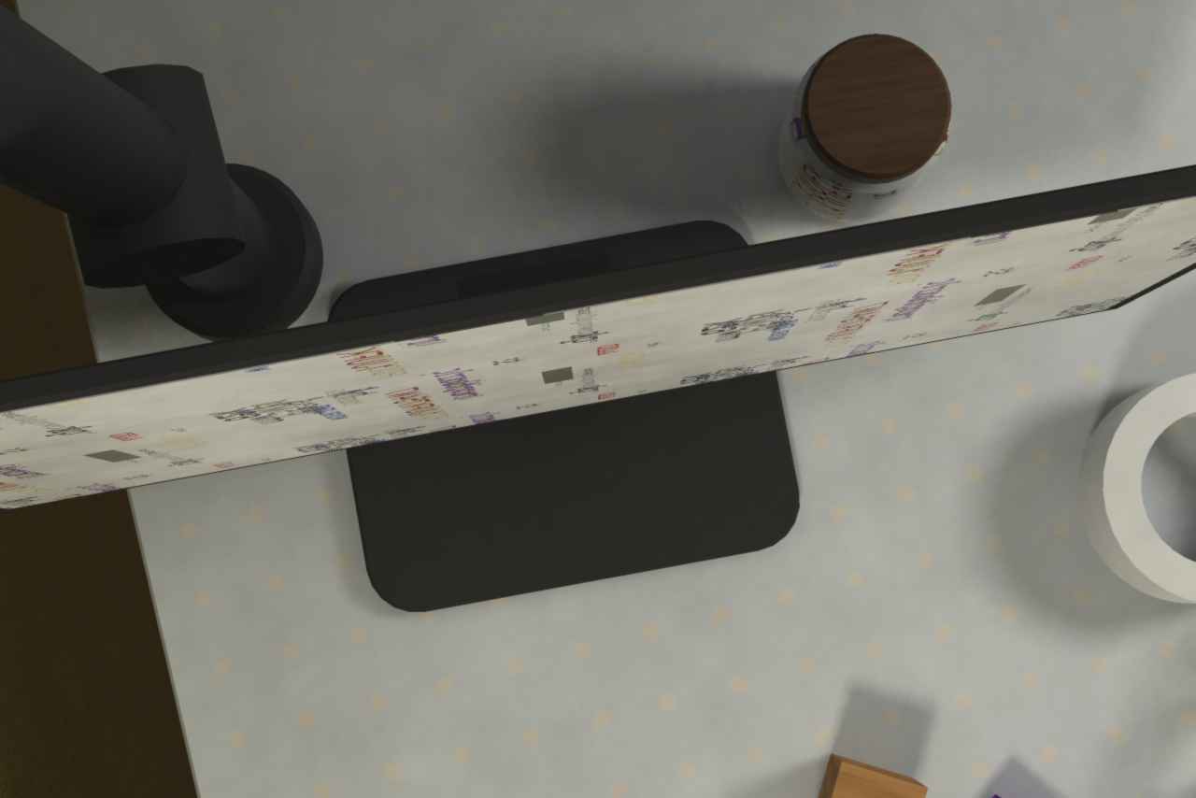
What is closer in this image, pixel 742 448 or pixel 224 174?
pixel 224 174

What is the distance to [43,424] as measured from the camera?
1.916 ft

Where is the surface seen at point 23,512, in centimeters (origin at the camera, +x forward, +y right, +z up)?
(114.5, -35.5, -7.0)

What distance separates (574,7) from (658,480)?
249mm

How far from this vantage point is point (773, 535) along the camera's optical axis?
3.033 feet

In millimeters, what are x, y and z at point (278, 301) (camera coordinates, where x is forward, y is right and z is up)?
(911, -157, 48)

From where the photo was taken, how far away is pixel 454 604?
0.92m

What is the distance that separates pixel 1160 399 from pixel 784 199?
0.21m

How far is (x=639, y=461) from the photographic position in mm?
928

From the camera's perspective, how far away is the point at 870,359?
94.3cm

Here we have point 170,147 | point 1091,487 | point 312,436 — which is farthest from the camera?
point 1091,487

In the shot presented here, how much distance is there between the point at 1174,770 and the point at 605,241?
38.8 cm

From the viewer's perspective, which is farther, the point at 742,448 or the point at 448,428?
the point at 742,448

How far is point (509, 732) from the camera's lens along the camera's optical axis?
926 mm

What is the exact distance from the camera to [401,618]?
0.93m

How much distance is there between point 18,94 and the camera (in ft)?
1.85

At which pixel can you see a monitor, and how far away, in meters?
[579,352], 0.652 meters

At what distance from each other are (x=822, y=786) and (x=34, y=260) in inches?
28.08
